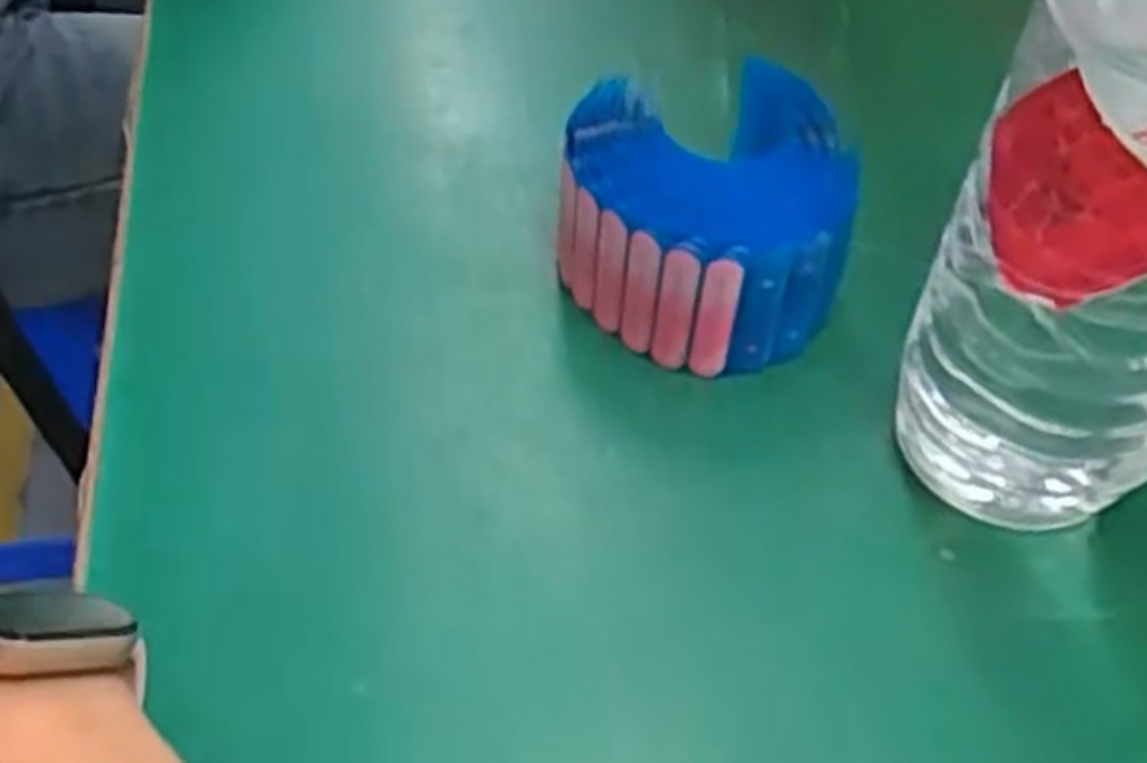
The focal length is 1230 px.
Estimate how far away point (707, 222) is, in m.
0.35
